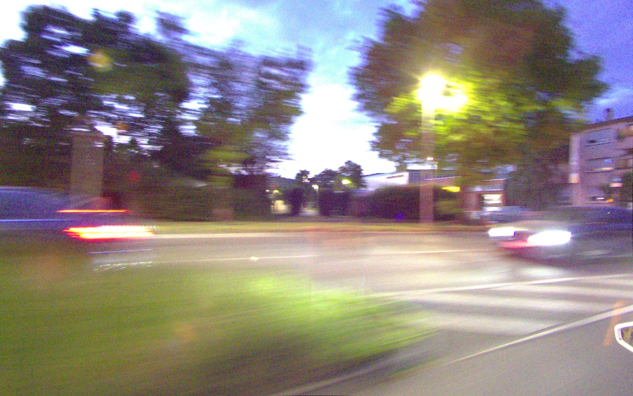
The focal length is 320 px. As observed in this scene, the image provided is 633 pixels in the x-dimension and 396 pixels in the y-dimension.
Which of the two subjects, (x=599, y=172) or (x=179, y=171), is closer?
(x=179, y=171)

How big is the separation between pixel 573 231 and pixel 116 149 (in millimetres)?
23845

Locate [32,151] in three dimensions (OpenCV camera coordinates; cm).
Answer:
(-1556, -252, 1762)

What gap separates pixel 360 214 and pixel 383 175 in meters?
54.8

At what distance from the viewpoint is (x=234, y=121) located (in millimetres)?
11473

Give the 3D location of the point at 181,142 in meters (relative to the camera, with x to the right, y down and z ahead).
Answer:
(-8.06, -3.25, 19.04)

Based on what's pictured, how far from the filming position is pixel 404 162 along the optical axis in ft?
60.4

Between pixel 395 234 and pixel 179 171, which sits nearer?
pixel 395 234

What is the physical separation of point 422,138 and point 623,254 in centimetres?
834

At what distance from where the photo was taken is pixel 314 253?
8.18 meters

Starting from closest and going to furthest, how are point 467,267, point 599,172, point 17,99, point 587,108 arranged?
1. point 467,267
2. point 587,108
3. point 17,99
4. point 599,172

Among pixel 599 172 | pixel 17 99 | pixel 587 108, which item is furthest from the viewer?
pixel 599 172

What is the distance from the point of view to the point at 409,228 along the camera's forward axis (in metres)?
13.2

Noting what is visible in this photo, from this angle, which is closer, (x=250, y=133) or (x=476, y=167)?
(x=250, y=133)

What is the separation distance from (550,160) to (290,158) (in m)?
30.6

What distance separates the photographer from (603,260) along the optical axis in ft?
27.1

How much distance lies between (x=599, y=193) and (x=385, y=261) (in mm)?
40391

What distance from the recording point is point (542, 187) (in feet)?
115

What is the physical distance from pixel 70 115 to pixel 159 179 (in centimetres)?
515

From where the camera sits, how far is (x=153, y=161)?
18442 millimetres

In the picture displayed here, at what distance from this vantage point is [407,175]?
209 ft

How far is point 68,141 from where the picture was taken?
1769 cm

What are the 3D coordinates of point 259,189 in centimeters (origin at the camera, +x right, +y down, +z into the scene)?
(-329, -58, 1804)
